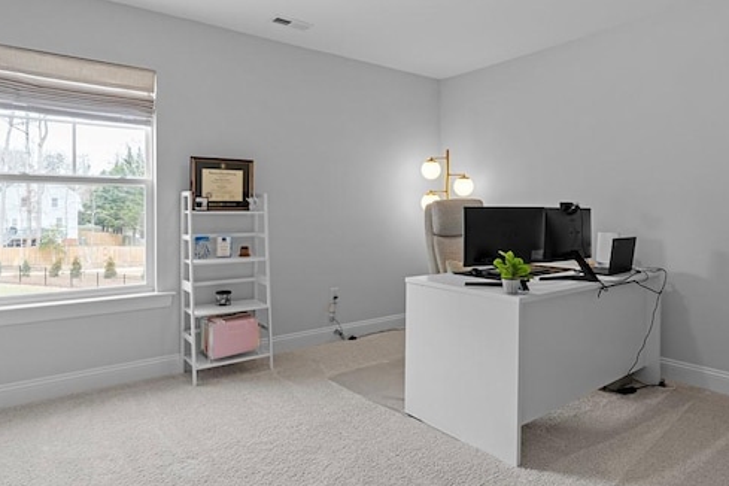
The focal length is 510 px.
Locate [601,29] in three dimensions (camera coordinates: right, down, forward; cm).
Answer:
(172, -155, 356)

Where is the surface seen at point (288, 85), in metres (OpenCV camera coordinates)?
(-0.60, -1.25, 4.04)

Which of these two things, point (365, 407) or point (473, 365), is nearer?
point (473, 365)

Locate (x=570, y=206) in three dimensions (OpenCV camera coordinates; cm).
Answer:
(123, -22, 298)

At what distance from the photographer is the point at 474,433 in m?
2.46

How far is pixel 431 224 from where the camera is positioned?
12.4 feet

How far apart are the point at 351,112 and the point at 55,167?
7.40ft

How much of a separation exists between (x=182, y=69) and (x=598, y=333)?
3.14 meters

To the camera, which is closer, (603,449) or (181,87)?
(603,449)

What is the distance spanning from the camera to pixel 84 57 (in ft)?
10.5

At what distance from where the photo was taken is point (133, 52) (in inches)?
132

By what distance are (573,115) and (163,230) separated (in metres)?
3.12

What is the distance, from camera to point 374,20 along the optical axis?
3.50 m

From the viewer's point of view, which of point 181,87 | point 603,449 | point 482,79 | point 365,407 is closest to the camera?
point 603,449

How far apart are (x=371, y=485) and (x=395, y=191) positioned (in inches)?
119

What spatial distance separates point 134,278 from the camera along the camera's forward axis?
3.54 m

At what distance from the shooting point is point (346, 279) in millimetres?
4495

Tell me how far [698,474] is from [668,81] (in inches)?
94.3

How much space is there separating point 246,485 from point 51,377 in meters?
1.71

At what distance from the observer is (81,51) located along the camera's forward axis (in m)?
3.18

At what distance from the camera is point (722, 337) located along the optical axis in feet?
10.2

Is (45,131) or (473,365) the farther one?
(45,131)

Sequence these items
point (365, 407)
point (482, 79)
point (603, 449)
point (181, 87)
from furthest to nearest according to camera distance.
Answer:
1. point (482, 79)
2. point (181, 87)
3. point (365, 407)
4. point (603, 449)
